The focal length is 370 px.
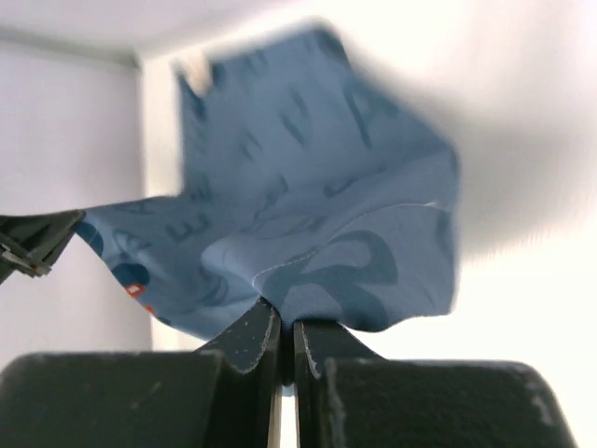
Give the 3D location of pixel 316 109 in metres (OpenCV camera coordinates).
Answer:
(0.020, -0.129, 0.401)

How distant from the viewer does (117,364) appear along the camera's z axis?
0.03 m

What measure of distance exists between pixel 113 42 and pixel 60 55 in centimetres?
10.0

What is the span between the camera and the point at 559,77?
0.25 meters

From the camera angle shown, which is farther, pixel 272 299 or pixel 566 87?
pixel 566 87

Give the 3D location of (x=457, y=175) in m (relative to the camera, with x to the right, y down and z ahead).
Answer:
(0.131, -0.043, 0.301)

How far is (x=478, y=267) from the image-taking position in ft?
0.99

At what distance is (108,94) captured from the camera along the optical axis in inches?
27.58

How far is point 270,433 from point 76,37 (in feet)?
2.44

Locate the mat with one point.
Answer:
[317,216]

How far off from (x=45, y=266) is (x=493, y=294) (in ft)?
1.68

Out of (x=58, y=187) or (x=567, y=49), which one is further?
(x=58, y=187)

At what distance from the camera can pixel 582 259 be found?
25.5cm

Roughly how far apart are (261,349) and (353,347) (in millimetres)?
19

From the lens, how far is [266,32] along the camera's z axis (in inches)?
17.53

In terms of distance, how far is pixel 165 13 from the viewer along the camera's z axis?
18.71 inches

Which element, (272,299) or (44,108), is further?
(44,108)

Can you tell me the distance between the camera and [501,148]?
28.3cm
